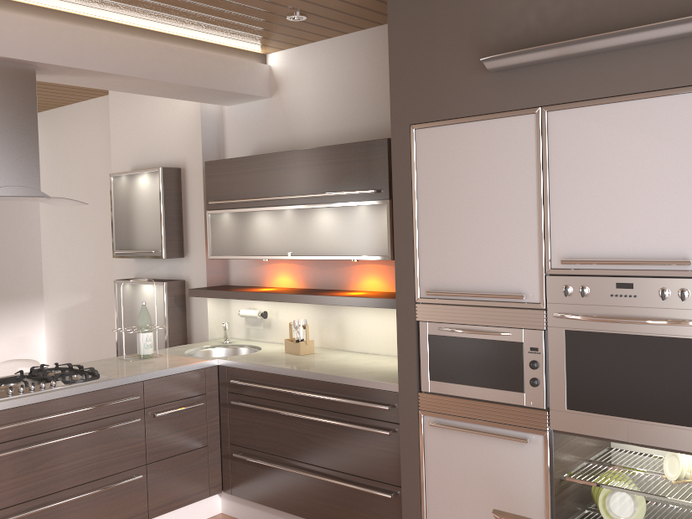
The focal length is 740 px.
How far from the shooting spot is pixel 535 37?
9.16 feet

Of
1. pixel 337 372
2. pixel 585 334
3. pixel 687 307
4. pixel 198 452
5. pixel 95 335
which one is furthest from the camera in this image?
pixel 95 335

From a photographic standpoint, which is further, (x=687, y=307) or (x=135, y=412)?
(x=135, y=412)

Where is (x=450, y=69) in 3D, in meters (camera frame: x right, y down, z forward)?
(0.43, -0.78, 3.04)

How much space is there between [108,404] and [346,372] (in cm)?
116

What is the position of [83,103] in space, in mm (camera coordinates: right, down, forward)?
(-2119, -1261, 5938)

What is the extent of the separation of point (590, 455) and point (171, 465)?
2.10 metres

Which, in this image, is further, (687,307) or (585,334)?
(585,334)

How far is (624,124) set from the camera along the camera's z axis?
2606mm

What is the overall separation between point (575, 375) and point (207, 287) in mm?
2663

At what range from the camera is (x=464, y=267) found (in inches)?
120

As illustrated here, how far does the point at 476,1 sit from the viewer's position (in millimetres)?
2943

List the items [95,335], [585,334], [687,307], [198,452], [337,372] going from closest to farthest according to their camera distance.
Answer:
[687,307]
[585,334]
[337,372]
[198,452]
[95,335]

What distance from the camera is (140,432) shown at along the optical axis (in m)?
3.76

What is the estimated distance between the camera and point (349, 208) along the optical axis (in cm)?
380

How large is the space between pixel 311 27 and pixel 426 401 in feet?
6.83

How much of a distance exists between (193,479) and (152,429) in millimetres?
418

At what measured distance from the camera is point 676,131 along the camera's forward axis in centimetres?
250

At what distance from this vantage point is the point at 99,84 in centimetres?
398

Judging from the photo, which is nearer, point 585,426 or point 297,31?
point 585,426

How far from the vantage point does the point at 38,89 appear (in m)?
5.41

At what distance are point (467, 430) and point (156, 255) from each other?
2.63m

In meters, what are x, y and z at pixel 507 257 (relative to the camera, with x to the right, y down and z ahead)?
(0.63, -0.01, 2.93)
